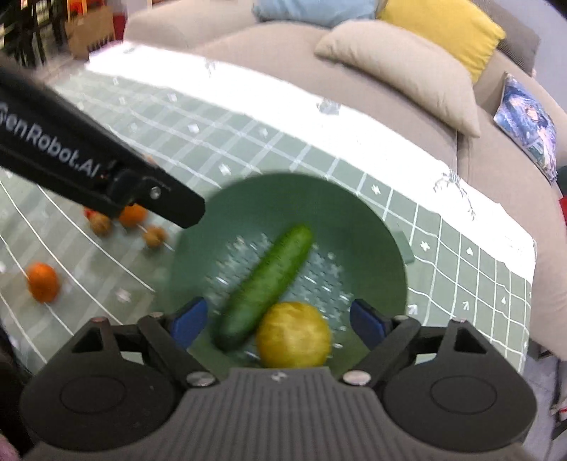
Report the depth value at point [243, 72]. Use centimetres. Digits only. 48.1
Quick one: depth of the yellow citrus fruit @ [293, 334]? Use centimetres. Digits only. 19.8
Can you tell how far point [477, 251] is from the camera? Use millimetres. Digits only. 352
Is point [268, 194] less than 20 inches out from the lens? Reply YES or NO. YES
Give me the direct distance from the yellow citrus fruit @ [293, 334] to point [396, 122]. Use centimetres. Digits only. 48.0
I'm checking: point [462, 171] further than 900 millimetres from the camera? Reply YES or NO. NO
